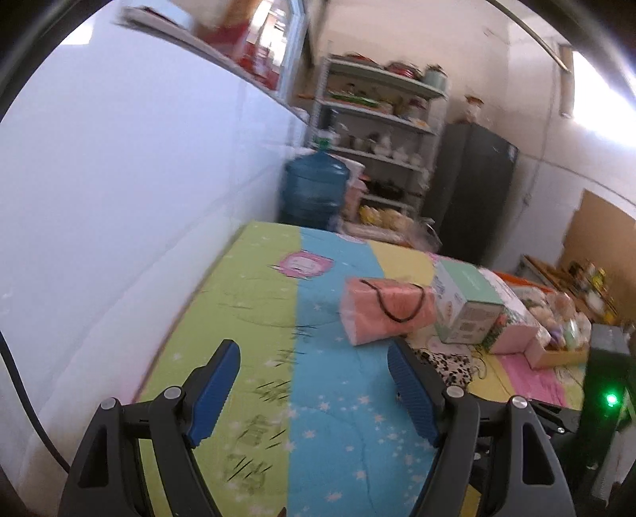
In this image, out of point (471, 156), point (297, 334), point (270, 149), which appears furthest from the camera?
point (471, 156)

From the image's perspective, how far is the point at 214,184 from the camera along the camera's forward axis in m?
0.275

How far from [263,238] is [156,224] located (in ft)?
0.785

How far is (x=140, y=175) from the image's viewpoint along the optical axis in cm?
13.1

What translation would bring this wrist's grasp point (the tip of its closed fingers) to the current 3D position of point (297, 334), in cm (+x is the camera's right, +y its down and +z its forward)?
(-1.7, 2.1, 10.5)

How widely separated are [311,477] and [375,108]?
6.714 feet

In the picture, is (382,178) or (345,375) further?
(382,178)

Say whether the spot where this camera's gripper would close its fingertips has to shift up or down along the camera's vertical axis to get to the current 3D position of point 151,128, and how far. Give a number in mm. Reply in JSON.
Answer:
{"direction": "up", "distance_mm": 144}

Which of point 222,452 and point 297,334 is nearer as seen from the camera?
point 222,452

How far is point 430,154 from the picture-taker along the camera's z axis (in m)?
1.631

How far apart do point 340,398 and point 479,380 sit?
0.536ft

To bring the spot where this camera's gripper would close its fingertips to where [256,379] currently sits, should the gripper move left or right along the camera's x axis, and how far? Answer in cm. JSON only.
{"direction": "left", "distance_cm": 4.8}

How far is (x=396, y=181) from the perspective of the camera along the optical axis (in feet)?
6.705

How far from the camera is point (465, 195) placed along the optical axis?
5.294ft

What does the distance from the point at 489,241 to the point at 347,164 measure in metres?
1.712

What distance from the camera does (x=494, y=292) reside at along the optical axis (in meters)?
0.238

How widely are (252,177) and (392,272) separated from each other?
0.328 meters

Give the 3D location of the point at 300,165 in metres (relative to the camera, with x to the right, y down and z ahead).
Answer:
(-0.055, -0.424, 0.848)

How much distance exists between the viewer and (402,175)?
6.570 feet

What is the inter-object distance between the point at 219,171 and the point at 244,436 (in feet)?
0.971

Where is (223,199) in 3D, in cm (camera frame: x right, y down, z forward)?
(-13.1, -11.2, 32.1)

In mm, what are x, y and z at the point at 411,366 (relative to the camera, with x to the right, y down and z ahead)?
(39, 36, 89)

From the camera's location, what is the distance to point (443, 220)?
5.748 feet

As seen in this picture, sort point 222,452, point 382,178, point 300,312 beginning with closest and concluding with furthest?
1. point 222,452
2. point 300,312
3. point 382,178

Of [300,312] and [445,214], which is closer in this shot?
[300,312]

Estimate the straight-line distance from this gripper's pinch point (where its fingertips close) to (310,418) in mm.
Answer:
78

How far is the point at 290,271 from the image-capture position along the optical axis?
329 millimetres
